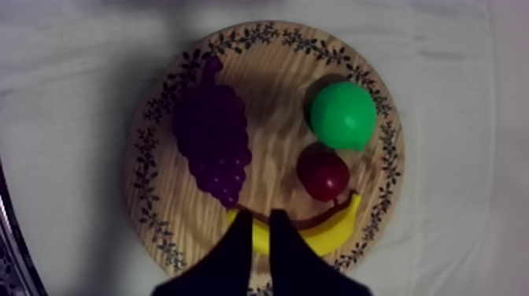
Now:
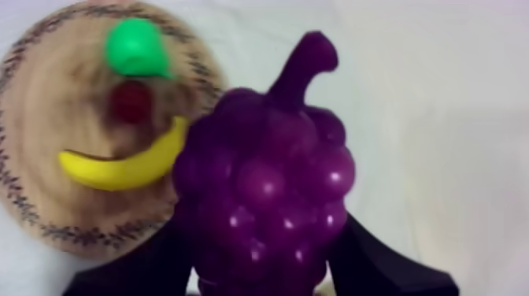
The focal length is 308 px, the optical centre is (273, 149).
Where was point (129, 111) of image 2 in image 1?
[325, 192]
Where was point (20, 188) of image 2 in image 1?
[169, 234]
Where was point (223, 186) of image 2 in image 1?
moved
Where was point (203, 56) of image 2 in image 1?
[395, 133]
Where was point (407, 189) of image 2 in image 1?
[479, 267]
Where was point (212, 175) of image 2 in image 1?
moved
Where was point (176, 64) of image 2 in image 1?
[370, 136]
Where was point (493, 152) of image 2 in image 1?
out of view
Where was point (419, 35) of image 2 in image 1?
out of view
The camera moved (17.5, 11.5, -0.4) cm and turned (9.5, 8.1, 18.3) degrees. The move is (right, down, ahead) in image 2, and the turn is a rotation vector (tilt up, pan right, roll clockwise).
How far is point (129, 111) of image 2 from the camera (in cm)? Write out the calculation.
Same point in image 1: (325, 192)
Lens distortion: too large to triangulate
Depth: about 28.9 cm
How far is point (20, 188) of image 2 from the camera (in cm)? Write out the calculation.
Same point in image 1: (169, 234)
Lens distortion: too large to triangulate
Depth: about 24.7 cm
